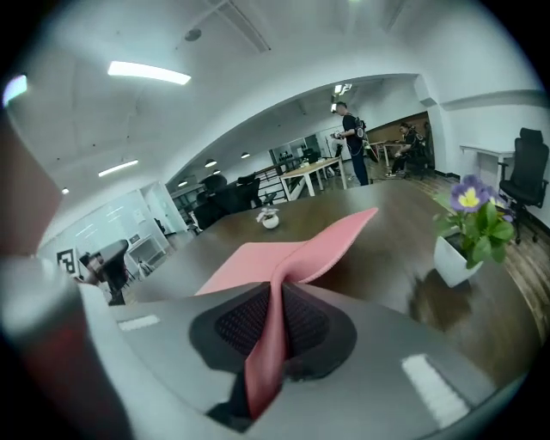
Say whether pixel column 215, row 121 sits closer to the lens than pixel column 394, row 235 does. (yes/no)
No
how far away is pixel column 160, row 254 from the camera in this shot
It's 2.90m away.
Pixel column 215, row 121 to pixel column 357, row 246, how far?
Around 3.49m.
